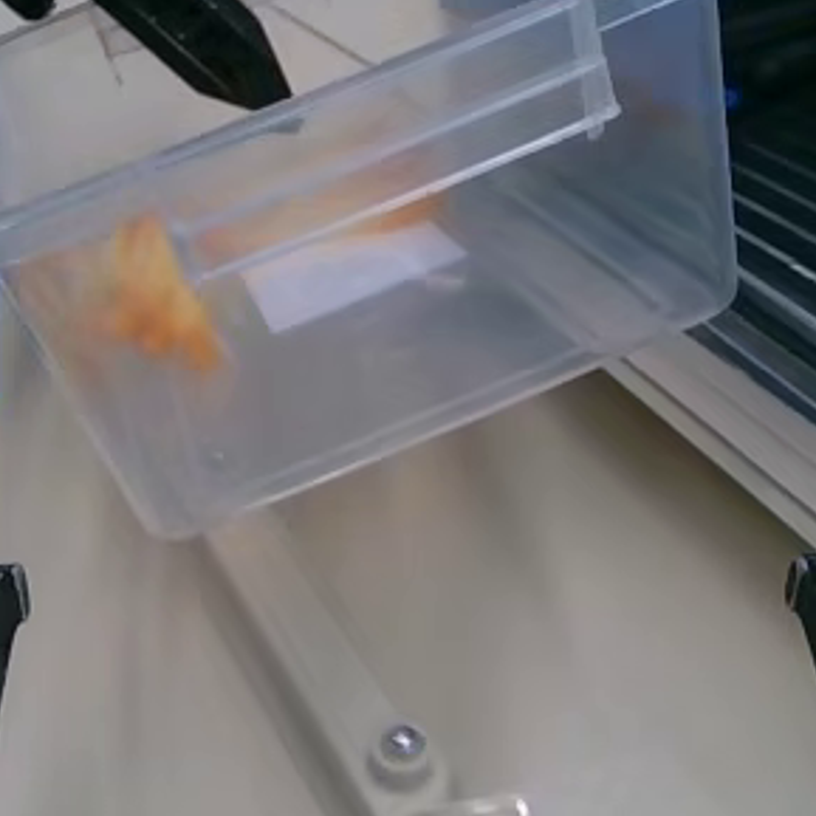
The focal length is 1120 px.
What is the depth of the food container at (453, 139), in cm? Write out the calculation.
True size: about 14.6 cm
Endpoints: (26, 315), (718, 31)
Apparent size = sqrt((718 - 26)^2 + (315 - 31)^2) = 748 px
Distance from the camera = focal length * true size / apparent size = 1120 * 14.6 / 748 = 21.9 cm
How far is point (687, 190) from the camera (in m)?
0.234
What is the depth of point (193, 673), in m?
0.272
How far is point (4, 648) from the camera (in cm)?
9.6
